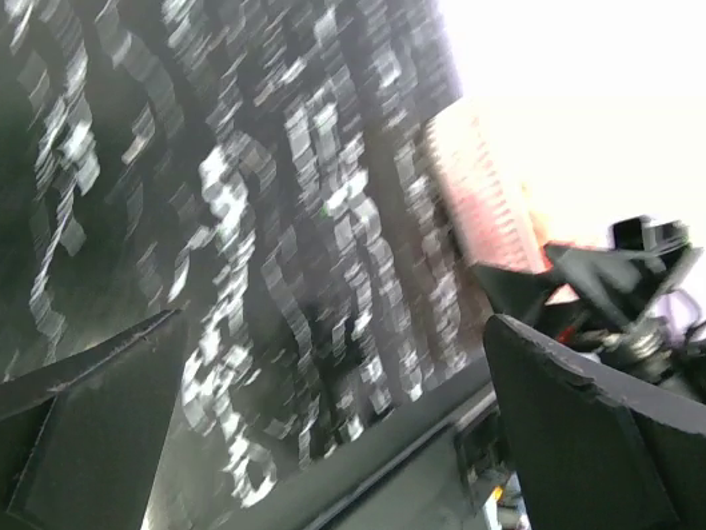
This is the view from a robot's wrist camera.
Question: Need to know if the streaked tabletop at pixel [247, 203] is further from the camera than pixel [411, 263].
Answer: no

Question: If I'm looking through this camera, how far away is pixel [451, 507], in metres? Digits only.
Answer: 0.454

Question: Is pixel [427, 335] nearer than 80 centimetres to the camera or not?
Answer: yes

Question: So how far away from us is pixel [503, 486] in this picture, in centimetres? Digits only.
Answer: 55.6

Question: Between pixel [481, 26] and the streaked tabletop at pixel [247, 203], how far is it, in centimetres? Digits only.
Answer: 70.6

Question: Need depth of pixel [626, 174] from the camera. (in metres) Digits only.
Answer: 0.768

